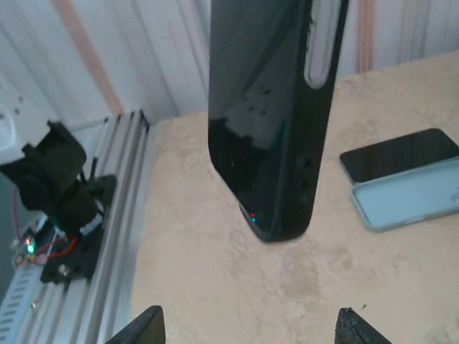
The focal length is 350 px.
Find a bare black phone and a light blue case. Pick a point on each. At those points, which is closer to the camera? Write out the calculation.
Bare black phone: pixel (428, 146), depth ≈ 46.1 cm
Light blue case: pixel (441, 189), depth ≈ 41.4 cm
Comparison: 41.4 < 46.1
Answer: light blue case
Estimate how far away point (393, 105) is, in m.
0.558
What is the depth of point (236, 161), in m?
0.110
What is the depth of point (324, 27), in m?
0.065
